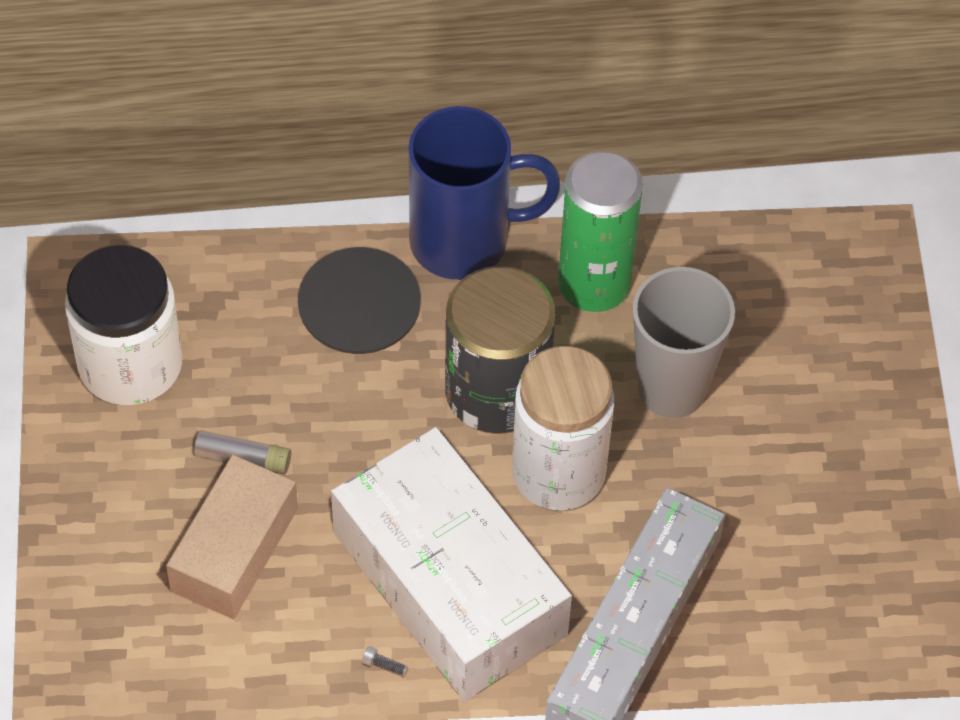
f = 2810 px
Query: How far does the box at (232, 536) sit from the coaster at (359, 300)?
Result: 0.7 feet.
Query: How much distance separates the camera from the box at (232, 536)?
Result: 6.2 feet.
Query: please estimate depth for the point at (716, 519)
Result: 6.2 feet.
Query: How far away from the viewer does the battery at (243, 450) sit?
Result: 6.4 feet.
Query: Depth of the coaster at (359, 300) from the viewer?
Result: 6.6 feet.
